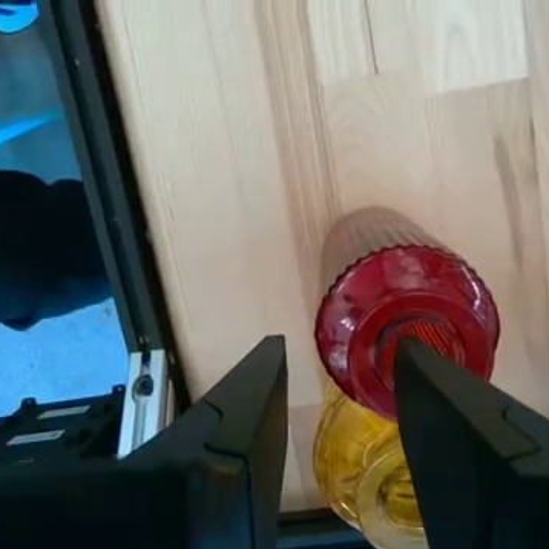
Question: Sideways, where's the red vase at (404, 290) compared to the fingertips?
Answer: right: 15 mm

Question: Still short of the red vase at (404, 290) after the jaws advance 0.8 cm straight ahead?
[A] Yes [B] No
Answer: [A]

